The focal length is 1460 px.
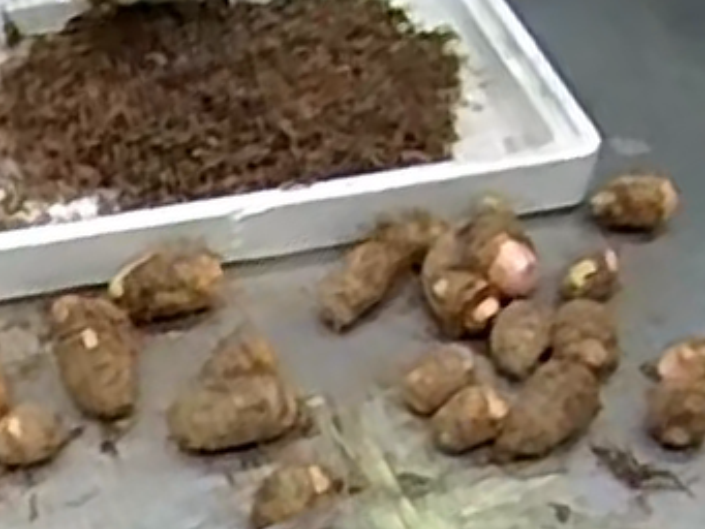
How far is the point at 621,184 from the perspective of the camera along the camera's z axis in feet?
3.156

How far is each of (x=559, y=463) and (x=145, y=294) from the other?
0.265 metres

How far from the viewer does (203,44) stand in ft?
3.316

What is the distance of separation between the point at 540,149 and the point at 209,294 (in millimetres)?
248

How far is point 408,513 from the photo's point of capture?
0.802m

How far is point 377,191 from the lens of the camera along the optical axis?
37.26 inches

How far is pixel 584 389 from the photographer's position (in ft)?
2.696

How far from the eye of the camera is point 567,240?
97.4 centimetres

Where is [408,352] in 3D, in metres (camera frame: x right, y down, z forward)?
(0.032, 0.053, 0.888)

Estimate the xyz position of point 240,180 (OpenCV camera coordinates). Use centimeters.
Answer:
(-7.4, -5.5, 96.1)

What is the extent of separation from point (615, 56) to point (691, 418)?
1.597ft

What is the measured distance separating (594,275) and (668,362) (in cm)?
7.1

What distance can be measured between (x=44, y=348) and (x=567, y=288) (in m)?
0.323

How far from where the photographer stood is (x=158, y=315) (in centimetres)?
89.4

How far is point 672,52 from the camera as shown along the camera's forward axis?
3.957ft

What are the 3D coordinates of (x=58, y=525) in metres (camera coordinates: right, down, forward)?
(-0.161, 0.143, 0.783)

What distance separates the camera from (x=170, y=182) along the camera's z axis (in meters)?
0.961
